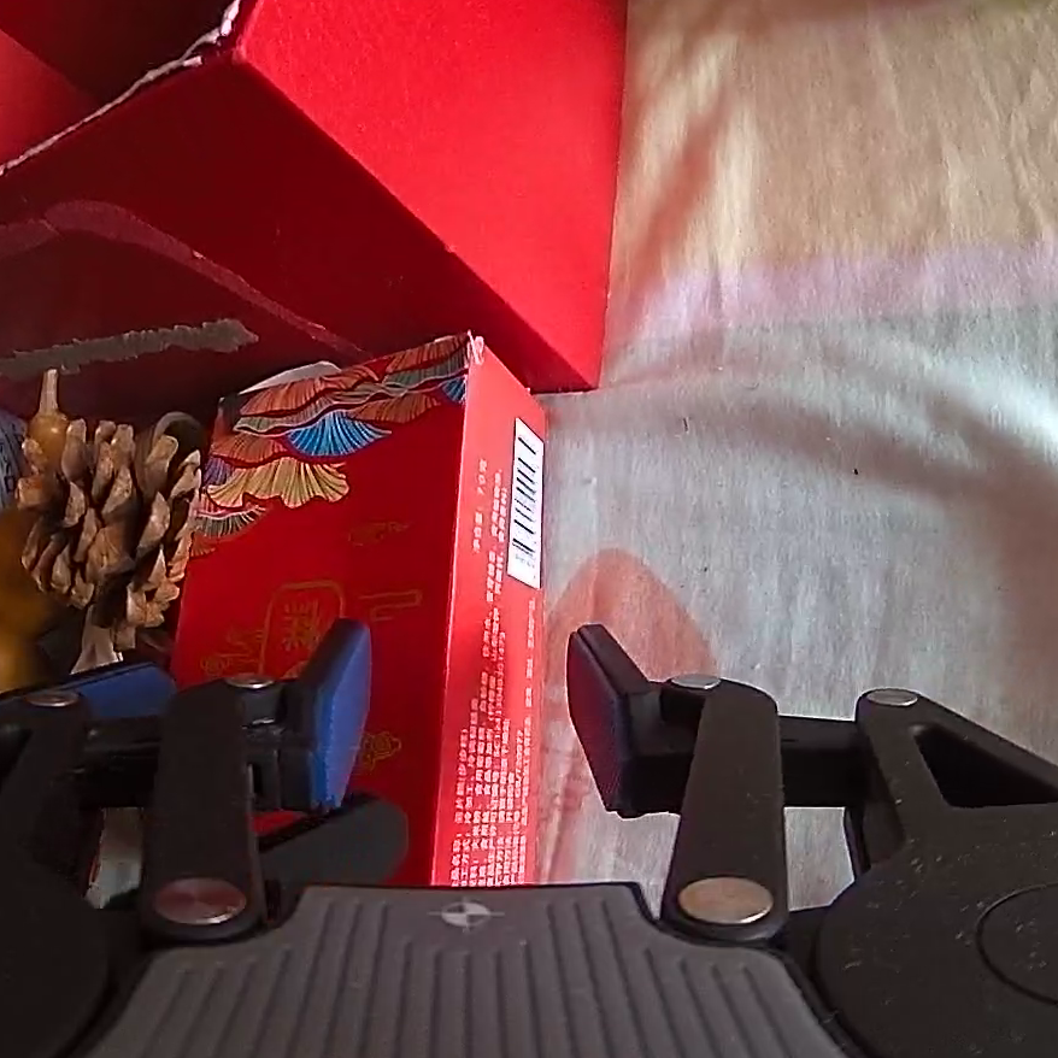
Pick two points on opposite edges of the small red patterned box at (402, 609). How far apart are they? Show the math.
True span ≈ 8.4 cm
Opposite edges: (180, 608), (543, 610)
Span in the image = √((543 − 180)² + (610 − 608)²) = 363 px
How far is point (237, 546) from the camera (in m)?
0.201
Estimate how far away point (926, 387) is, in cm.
17.5
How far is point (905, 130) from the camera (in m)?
0.200
